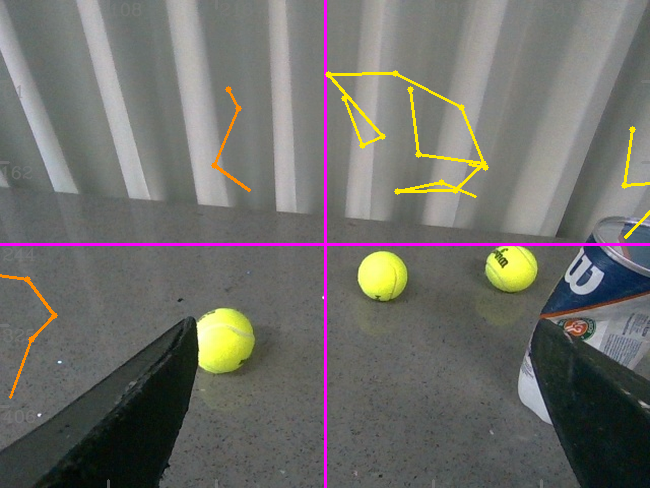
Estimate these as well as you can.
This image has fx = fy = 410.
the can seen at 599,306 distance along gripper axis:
18 centimeters
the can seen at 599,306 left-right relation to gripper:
right
